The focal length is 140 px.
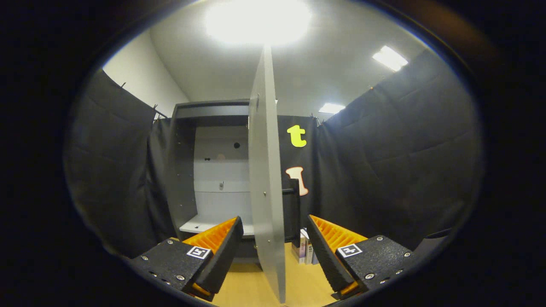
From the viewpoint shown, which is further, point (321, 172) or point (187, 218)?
point (321, 172)

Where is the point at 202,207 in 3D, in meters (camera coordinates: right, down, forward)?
(-0.416, 0.334, 0.637)

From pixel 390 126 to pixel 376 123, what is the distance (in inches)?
4.44

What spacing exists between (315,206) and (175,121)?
1.21 m

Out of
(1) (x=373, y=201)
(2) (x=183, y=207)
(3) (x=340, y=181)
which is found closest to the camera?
(2) (x=183, y=207)

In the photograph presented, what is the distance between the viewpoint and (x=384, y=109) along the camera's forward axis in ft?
1.99

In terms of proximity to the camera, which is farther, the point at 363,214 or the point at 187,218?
the point at 363,214

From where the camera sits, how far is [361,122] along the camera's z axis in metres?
0.81

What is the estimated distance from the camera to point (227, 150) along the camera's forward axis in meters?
0.73

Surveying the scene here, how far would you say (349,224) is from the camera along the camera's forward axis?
31.90 inches

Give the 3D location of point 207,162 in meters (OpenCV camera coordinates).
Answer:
(-0.386, 0.046, 0.695)

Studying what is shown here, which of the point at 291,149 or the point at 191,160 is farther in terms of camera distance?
the point at 291,149

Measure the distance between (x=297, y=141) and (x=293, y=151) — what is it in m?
0.11

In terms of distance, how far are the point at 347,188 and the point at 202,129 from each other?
1.09 meters

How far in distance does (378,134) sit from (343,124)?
341mm

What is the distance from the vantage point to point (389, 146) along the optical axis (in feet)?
1.97

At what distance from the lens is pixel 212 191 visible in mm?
669

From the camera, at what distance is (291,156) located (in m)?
1.17

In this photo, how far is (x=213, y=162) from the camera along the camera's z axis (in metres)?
0.70

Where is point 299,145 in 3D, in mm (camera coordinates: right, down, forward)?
(199, -100, 1198)

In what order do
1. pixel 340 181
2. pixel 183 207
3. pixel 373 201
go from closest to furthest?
pixel 183 207 → pixel 373 201 → pixel 340 181

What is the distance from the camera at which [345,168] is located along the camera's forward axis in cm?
95.5

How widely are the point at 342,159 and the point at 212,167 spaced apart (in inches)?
35.86
